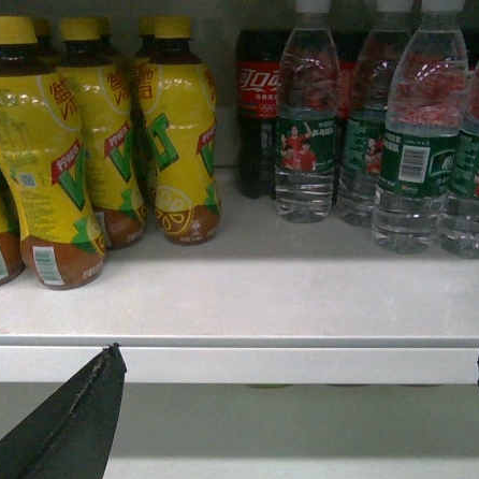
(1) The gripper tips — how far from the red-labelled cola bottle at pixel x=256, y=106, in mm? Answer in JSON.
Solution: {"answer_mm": 425}
